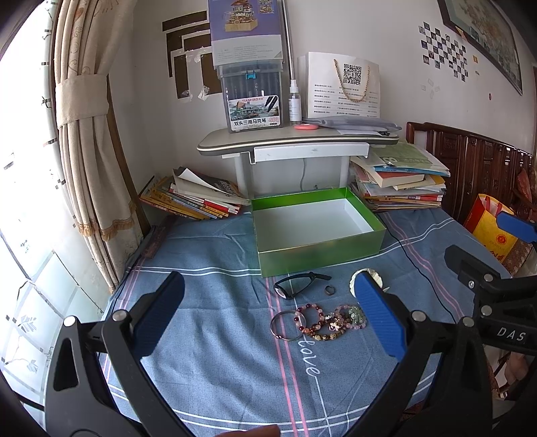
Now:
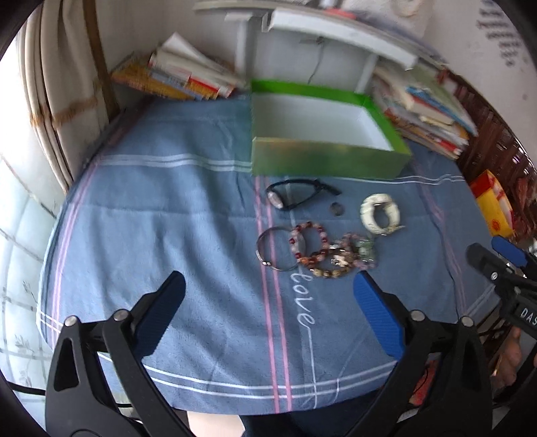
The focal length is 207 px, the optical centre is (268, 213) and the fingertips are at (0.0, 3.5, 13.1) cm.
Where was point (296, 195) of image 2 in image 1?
[296, 286]
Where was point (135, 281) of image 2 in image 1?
[181, 356]
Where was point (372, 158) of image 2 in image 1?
[355, 242]
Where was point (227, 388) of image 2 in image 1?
[254, 425]
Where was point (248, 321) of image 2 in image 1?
[268, 377]
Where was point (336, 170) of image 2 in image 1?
[327, 260]
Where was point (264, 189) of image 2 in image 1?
[272, 286]
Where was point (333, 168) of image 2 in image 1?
[324, 259]
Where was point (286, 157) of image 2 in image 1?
[286, 260]
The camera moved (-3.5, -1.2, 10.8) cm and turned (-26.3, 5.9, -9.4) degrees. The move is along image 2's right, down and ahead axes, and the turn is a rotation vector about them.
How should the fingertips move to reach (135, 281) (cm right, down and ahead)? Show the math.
Same point in image 1: (181, 356)
Lens distortion: too large to triangulate
Estimated depth ≈ 20.9 cm
Right of the camera ≈ -16.5 cm
Down from the camera ≈ 8.5 cm
Offset = (right, down, depth) - fingertips = (-16.5, 8.5, 20.9) - (0.0, 3.5, 13.1) = (-16.5, 5.0, 7.8) cm
Between the fingers? no
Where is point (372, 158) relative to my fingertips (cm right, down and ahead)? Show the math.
Same point in image 1: (355, 242)
Lens distortion: too large to triangulate
Estimated depth ≈ 29.0 cm
Right of the camera ≈ 16.5 cm
Down from the camera ≈ -8.8 cm
Offset = (right, down, depth) - fingertips = (16.5, -8.8, 29.0) - (0.0, 3.5, 13.1) = (16.5, -12.3, 15.9) cm
Between the fingers? no
